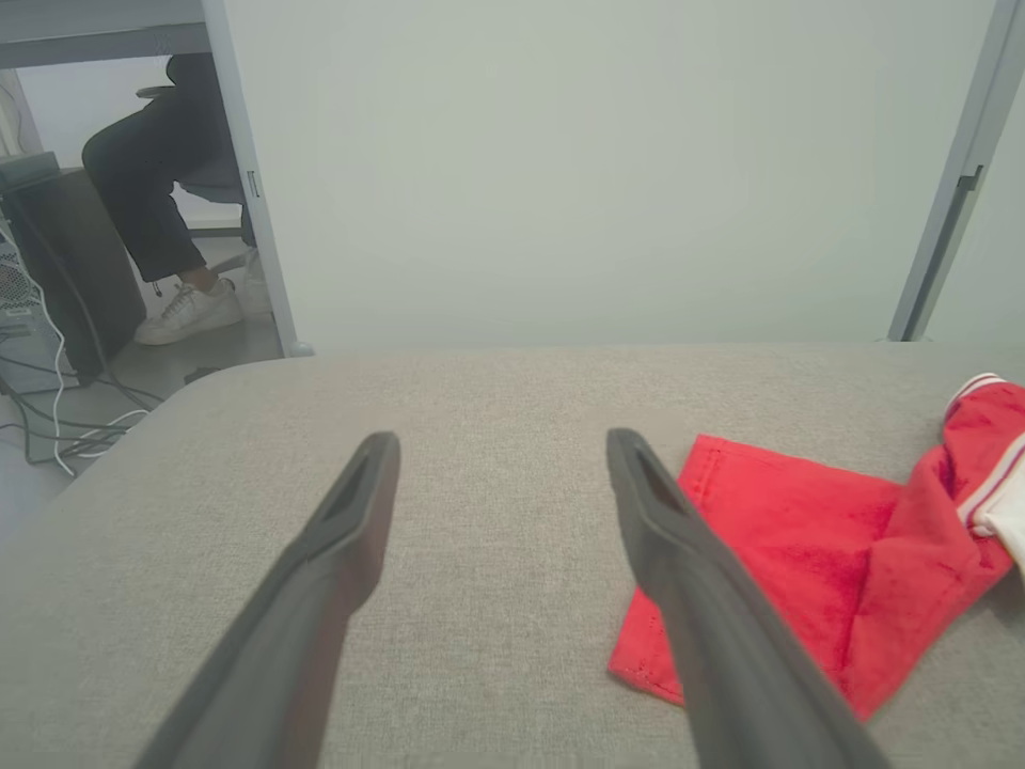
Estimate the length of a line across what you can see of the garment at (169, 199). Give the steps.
Real size ≈ 42.0 cm
Endpoints: (146, 105), (187, 269)
Size in the image = √((187 - 146)² + (269 - 105)²) = 169 px
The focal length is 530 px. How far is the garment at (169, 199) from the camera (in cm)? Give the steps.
Depth = focal length × real size / size in the image = 530 × 42.0 / 169 = 131.7 cm
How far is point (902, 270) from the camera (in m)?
0.78
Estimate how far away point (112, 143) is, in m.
1.25
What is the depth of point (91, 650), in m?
0.24
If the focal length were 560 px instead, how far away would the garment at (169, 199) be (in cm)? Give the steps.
Depth = focal length × real size / size in the image = 560 × 42.0 / 169 = 139.2 cm
